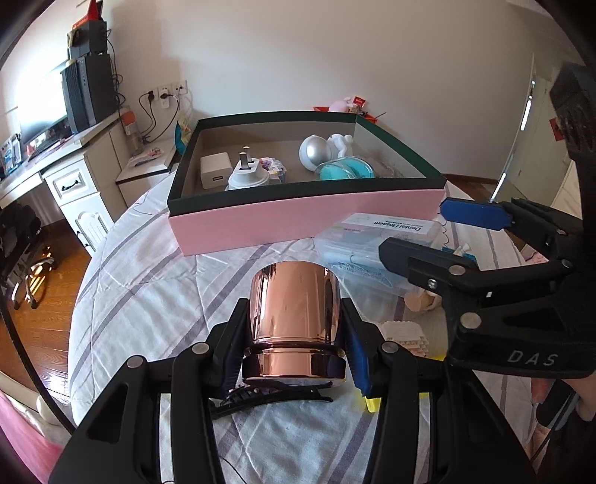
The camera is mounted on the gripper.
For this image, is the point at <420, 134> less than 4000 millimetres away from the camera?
Yes.
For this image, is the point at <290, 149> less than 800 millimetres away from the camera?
Yes.
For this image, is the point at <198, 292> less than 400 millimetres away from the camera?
Yes.
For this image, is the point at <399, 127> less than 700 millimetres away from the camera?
No.
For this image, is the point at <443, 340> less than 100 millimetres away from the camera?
No.
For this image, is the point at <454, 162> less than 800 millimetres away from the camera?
No.
